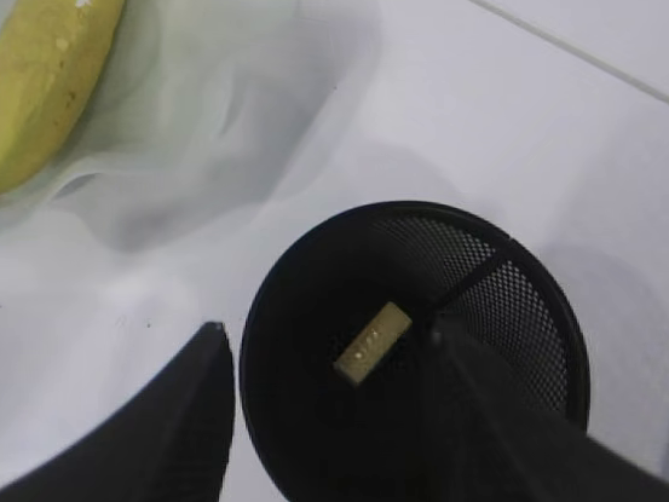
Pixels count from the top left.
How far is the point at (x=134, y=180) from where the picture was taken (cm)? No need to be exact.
26 cm
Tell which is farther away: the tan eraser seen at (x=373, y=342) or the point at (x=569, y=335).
the tan eraser seen at (x=373, y=342)
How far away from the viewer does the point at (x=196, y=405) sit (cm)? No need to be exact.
9 cm
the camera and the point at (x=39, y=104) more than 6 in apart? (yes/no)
yes
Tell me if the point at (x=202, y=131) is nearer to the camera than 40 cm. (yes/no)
yes
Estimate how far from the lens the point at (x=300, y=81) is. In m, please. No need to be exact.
0.28 m
